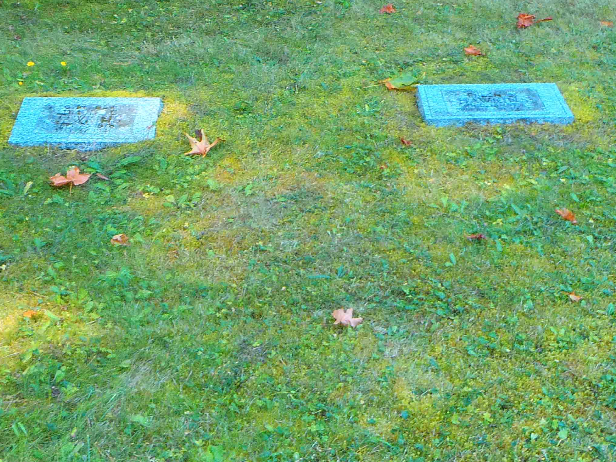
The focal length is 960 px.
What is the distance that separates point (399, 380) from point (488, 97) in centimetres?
180

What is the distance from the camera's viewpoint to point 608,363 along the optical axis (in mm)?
2582

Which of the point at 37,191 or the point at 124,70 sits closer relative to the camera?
the point at 37,191

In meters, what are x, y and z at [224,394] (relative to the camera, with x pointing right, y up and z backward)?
(-0.21, -0.41, -2.49)

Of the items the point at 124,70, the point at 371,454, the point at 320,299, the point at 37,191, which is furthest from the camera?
the point at 124,70

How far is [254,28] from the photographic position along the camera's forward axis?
4.81 meters

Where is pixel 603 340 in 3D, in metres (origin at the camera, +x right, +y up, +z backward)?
(0.80, -0.29, -2.66)

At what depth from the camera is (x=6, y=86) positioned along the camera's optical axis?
4129 mm

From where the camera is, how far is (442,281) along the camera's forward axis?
2.91 m

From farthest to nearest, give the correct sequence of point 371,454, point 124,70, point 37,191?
1. point 124,70
2. point 37,191
3. point 371,454

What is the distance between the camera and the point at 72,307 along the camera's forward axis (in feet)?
9.13

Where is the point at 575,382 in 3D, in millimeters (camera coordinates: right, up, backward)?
(684, -385, -2521)

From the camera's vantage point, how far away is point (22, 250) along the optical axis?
3.03 m

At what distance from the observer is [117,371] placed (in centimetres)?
255

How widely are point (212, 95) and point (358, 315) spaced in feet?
5.42

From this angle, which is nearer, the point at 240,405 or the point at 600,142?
the point at 240,405

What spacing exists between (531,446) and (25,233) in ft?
5.64

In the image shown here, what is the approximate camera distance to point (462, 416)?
2418mm

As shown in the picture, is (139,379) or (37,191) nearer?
(139,379)

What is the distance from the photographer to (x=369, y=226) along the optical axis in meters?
3.17

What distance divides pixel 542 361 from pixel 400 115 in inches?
61.7

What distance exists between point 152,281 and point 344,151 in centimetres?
105

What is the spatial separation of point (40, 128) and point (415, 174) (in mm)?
1460
